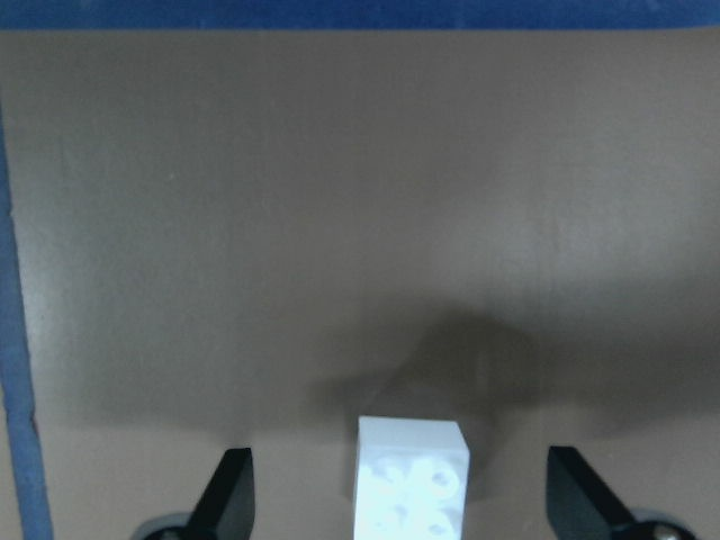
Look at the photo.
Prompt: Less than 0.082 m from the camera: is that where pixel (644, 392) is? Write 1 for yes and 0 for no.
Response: 0

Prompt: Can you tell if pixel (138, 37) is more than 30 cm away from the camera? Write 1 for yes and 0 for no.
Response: 0

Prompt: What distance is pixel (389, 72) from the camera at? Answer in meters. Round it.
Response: 0.16 m.

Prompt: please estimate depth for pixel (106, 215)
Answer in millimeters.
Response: 163 mm.

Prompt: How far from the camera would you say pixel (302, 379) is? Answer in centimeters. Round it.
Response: 17 cm.

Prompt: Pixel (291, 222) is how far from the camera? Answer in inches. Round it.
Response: 6 in.

